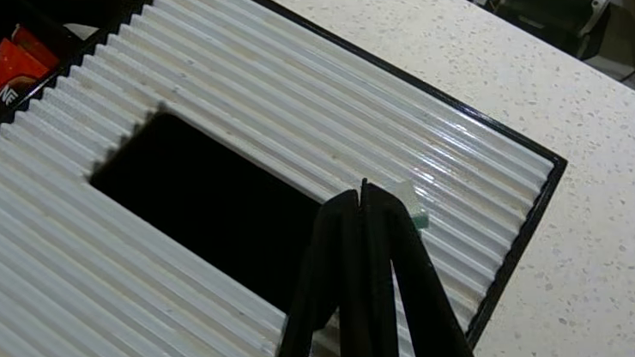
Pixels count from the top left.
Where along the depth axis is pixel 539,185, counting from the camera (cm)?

It's 14.9 centimetres away.

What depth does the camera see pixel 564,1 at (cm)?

It's roughly 106.9 centimetres from the lens.

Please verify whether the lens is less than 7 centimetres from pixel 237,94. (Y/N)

N

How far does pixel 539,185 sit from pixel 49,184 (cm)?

Best guess: 12.6 centimetres.

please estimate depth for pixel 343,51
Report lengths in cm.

Pixel 343,51 sits about 16.8 centimetres away.

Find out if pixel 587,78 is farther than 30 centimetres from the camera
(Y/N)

Y

